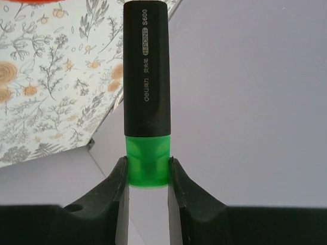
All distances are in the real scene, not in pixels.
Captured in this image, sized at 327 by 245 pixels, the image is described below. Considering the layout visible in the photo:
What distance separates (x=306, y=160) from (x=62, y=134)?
1.463 feet

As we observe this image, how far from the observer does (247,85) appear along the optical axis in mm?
385

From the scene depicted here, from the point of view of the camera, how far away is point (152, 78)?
0.415 ft

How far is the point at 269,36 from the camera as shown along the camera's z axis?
351 mm

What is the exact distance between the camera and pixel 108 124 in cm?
59.6

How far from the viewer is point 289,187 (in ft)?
1.188

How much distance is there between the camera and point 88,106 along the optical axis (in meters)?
0.468

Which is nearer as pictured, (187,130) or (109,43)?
(109,43)

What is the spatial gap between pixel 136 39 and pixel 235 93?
30.7cm

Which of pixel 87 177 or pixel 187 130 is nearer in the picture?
pixel 187 130

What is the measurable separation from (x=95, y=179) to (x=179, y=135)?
275mm

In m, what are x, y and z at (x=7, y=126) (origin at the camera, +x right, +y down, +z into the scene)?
(-0.254, 0.007, 0.367)

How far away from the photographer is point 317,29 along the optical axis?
1.030 ft

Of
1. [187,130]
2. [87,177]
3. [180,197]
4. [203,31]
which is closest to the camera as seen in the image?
[180,197]

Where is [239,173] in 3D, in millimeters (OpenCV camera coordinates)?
(130, 88, 409)

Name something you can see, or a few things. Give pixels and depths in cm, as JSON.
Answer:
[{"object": "black highlighter", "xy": [147, 71], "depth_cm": 12.6}]

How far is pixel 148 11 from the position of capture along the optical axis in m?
0.123

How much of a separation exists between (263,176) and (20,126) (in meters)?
0.412
